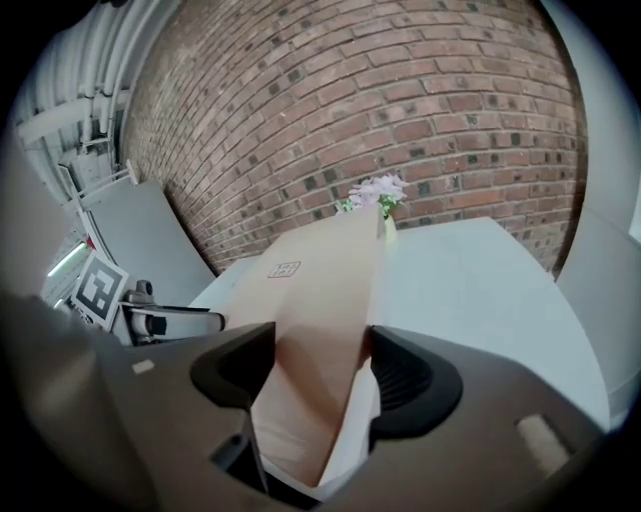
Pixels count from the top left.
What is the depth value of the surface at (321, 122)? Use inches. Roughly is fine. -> About 15 inches.
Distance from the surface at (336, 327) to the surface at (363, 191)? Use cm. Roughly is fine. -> The distance is about 33 centimetres.
